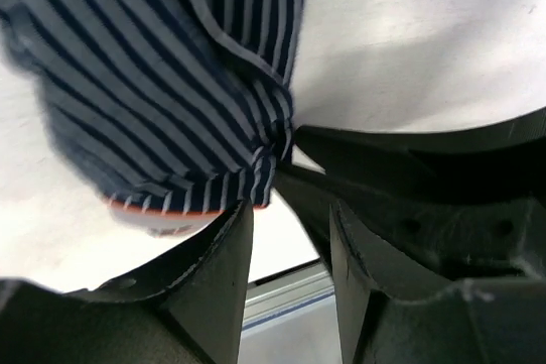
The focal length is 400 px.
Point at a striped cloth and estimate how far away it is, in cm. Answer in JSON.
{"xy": [152, 23], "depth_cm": 12.6}
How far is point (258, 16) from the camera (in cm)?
14.7
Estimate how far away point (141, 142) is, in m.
0.156
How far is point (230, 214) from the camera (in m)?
0.123
